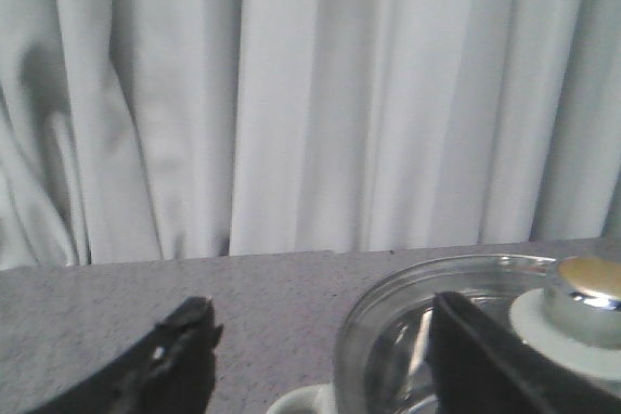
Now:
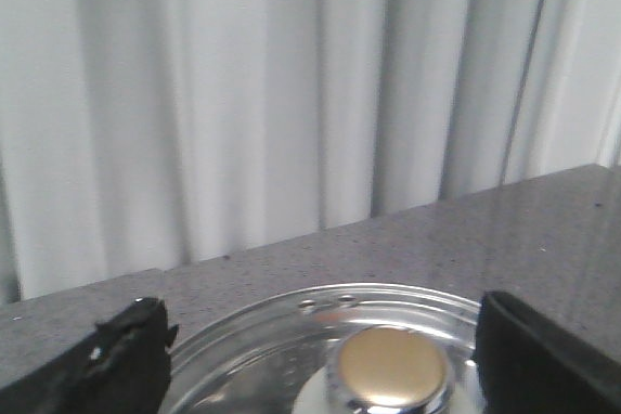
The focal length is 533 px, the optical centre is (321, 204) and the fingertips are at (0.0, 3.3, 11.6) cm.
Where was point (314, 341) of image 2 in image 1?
[506, 295]
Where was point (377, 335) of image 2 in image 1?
[589, 262]
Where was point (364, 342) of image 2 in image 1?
[580, 264]
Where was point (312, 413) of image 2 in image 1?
[528, 312]
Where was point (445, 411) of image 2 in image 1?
out of view
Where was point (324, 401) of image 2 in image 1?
[537, 307]
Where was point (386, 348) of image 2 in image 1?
[597, 269]
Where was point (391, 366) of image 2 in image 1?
[602, 279]
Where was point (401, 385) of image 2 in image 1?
[611, 290]
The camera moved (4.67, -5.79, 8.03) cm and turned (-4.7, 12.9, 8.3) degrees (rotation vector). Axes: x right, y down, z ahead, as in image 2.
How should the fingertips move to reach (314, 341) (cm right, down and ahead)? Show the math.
Match in image 1: (506, 295)
Lens distortion: small
With the camera's turn undone = (506, 295) rotated by (4.7, -12.9, -8.3) degrees = (386, 229)
Parallax in y = 229 - 341 = -112 px
Pixels from centre = 229 - 204 = 25 px
Depth = (focal length * move down - pixels from centre * move ahead) / parallax = (533 * (-5.79) - 25 * 8.03) / (-112) = (-3086.07 - 200.75) / (-112) = -3286.82 / (-112) = 29.3 cm
Right of the camera = (x - centre x) * depth / focal length = (314 - 321) * 29.3 / 533 = -0.4 cm
Down from the camera = (y - centre y) * depth / focal length = (341 - 204) * 29.3 / 533 = 7.5 cm
Offset = (right, down, depth) - fingertips = (-0.4, 7.5, 29.3) - (0.0, 3.3, 11.6) = (-0.4, 4.2, 17.7) cm
Would closing now pinch that exact spot? no
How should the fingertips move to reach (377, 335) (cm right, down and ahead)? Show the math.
Match in image 1: (589, 262)
Lens distortion: small
With the camera's turn undone = (589, 262) rotated by (4.7, -12.9, -8.3) degrees = (454, 187)
Parallax in y = 187 - 335 = -148 px
Pixels from centre = 187 - 204 = -17 px
Depth = (focal length * move down - pixels from centre * move ahead) / parallax = (533 * (-5.79) - (-17) * 8.03) / (-148) = (-3086.07 - (-136.51)) / (-148) = -2949.56 / (-148) = 19.9 cm
Right of the camera = (x - centre x) * depth / focal length = (377 - 321) * 19.9 / 533 = 2.1 cm
Down from the camera = (y - centre y) * depth / focal length = (335 - 204) * 19.9 / 533 = 4.9 cm
Offset = (right, down, depth) - fingertips = (2.1, 4.9, 19.9) - (0.0, 3.3, 11.6) = (2.1, 1.6, 8.3) cm
Would closing now pinch that exact spot? no
